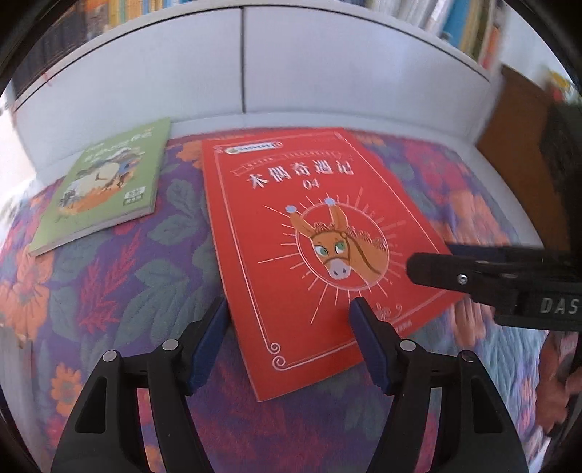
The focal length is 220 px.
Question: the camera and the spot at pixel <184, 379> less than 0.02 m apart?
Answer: nope

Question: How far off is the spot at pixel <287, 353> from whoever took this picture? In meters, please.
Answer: 0.109

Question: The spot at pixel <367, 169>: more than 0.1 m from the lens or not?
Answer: yep

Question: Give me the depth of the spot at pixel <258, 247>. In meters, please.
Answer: 0.145

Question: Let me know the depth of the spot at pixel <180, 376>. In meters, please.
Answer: 0.062

